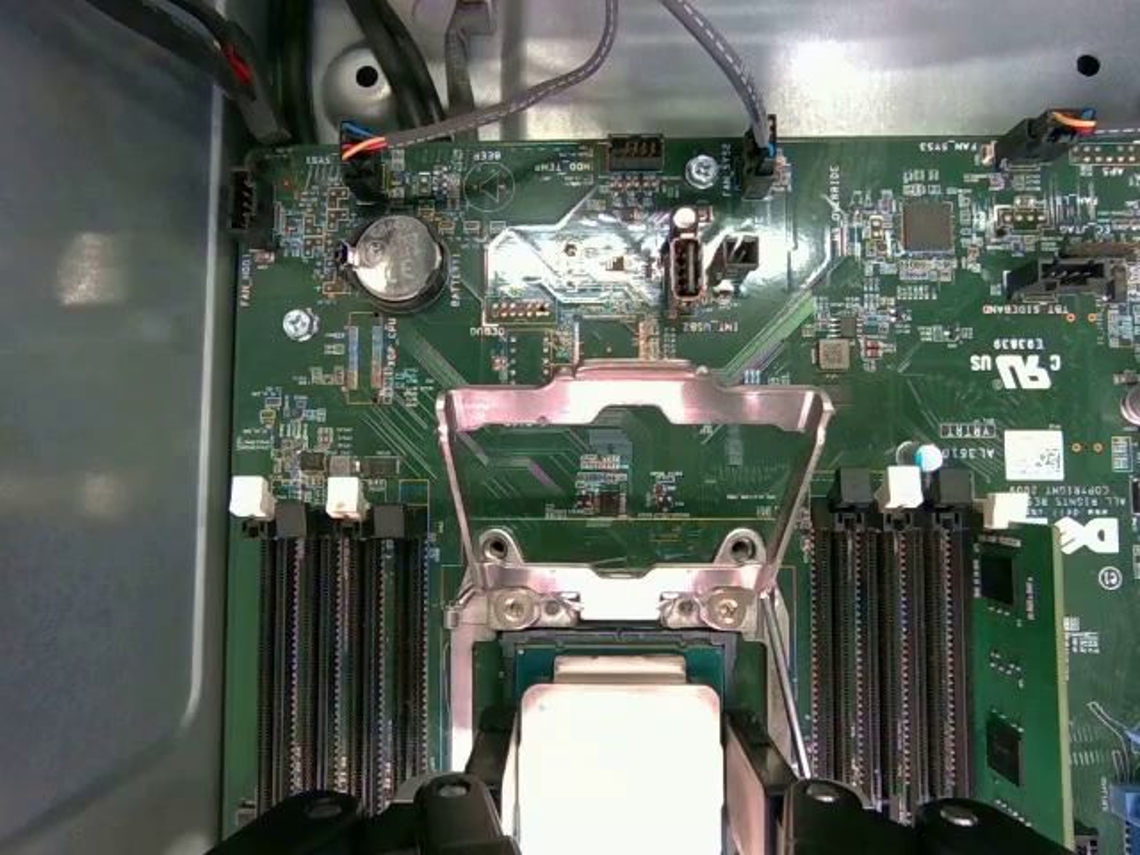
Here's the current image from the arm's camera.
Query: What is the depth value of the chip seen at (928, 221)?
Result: approximately 16.2 cm
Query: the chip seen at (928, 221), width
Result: approximately 1.2 cm
